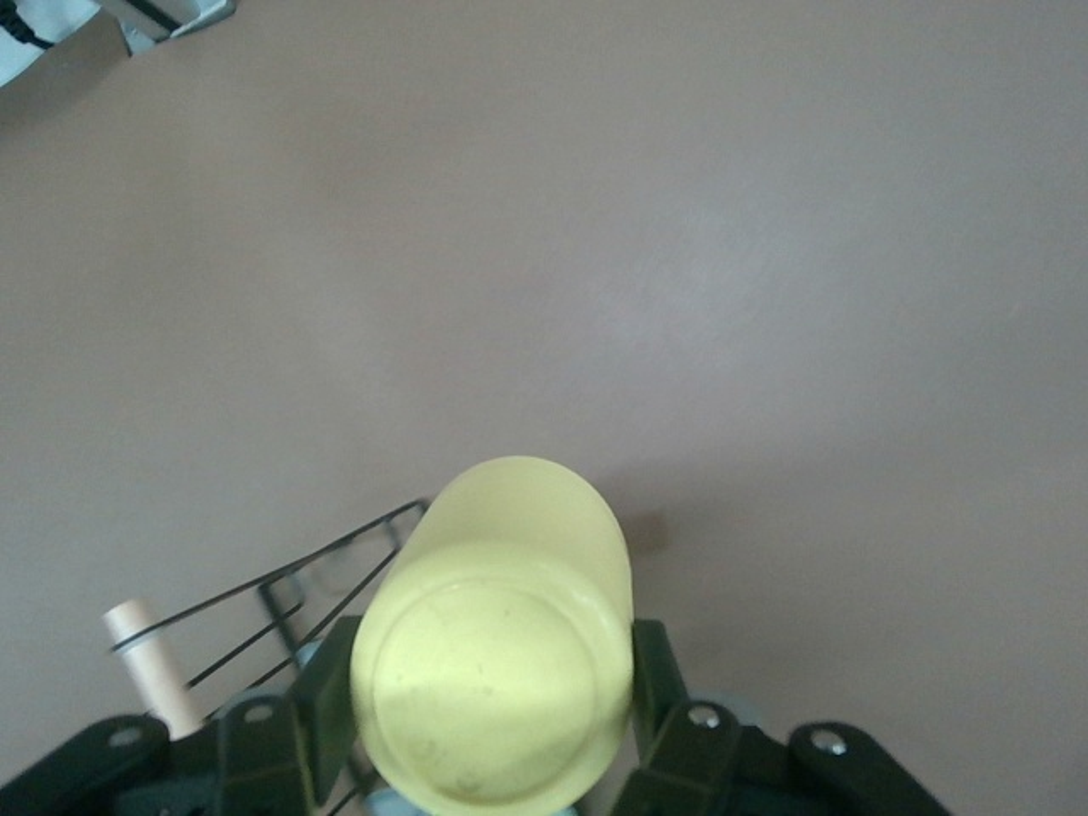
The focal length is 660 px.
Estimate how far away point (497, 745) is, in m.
0.124
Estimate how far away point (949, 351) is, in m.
0.359
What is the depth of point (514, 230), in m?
0.404
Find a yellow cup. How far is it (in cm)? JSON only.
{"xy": [493, 650], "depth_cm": 12.4}
